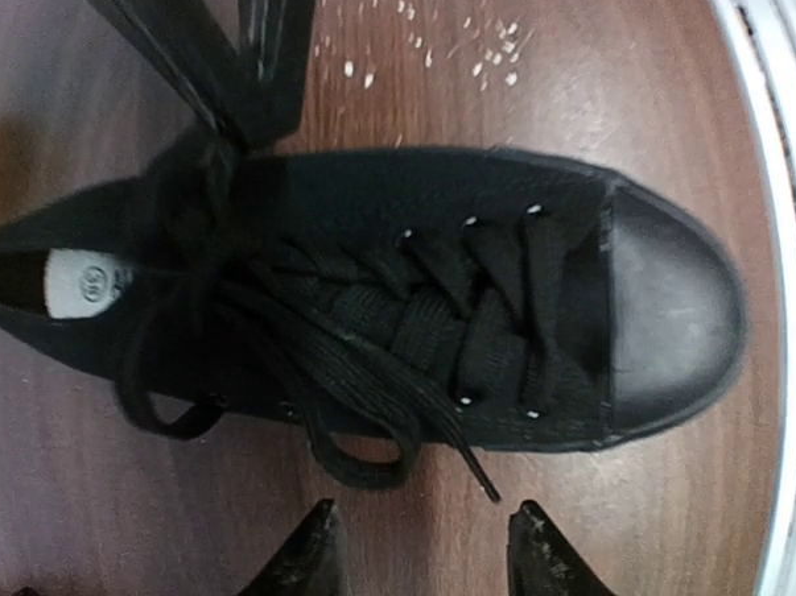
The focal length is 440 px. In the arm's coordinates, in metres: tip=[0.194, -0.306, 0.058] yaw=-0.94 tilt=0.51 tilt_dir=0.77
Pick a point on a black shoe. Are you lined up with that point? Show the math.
Black shoe: pixel (499, 299)
Spot straight below the gripper: (438, 461)
Error right in the picture ≈ 0.017 m
Error up in the picture ≈ 0.052 m
Picture right, in the arm's axes = (cos(yaw), sin(yaw)) = (cos(-0.94), sin(-0.94)) = (0.590, -0.808)
Picture up, in the arm's axes = (-sin(yaw), cos(yaw)) = (0.808, 0.590)
Move = error right * picture right + error up * picture up = 0.017 * (0.590, -0.808) + 0.052 * (0.808, 0.590) = (0.052, 0.017) m
Target = tip + move = (0.194, -0.306) + (0.052, 0.017) = (0.246, -0.289) m
Distance to move = sqrt(0.052^2 + 0.017^2) = 0.055 m
Lined up (within 0.02 m)? 0.055 >= 0.02, so no
